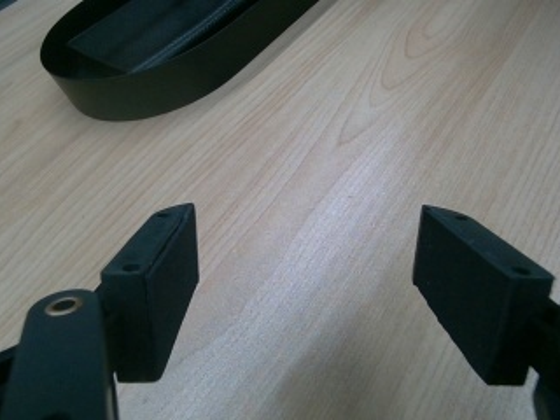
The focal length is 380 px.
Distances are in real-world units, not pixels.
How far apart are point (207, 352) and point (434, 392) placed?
0.255 ft

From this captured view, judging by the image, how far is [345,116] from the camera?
0.200 m

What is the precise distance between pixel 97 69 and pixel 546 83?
0.265 m

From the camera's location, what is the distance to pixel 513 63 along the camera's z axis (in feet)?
0.651

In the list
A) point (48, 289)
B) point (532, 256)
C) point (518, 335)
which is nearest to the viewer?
point (518, 335)

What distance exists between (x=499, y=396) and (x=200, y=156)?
0.164m

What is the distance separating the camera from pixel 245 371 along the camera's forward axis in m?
0.132

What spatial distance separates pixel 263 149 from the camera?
7.77 inches

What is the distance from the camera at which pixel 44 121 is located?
0.258 metres

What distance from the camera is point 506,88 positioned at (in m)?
0.189

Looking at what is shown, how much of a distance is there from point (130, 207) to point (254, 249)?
0.074 meters

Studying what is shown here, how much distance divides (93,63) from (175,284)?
0.759 ft

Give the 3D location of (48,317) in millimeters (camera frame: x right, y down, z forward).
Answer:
(-39, 18, 62)

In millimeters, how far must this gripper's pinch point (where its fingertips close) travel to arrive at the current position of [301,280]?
42

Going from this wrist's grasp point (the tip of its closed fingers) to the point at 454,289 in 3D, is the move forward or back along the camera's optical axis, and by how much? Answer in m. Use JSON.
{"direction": "back", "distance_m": 0.028}

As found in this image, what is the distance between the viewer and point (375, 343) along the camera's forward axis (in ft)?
0.426

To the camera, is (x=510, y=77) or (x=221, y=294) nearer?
(x=221, y=294)

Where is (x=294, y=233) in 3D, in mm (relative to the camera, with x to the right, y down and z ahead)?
(6, 10, 163)

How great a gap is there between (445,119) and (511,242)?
0.070 m

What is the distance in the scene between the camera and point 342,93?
8.32 inches

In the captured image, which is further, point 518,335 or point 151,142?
point 151,142

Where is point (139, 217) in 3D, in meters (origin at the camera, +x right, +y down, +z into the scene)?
(-0.070, 0.004, 0.186)

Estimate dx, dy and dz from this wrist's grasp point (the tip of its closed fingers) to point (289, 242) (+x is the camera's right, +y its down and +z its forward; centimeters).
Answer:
(-0.4, 0.7, 4.8)

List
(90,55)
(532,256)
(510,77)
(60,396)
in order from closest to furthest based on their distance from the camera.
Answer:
(60,396), (532,256), (510,77), (90,55)

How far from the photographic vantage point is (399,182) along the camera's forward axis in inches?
6.60

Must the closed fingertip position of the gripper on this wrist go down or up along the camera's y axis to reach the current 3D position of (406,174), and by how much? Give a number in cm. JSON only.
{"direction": "up", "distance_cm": 2.2}

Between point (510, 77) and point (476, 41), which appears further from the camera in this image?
point (476, 41)
